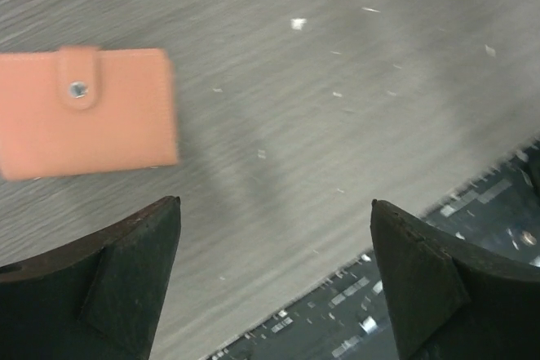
Prompt: How much approach distance remains between the fingertips and the card holder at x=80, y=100?
Response: Around 8.6 centimeters to go.

Prompt: How far is the card holder laterally from where the fingertips are?
Response: From here, 12.0 centimeters to the left.

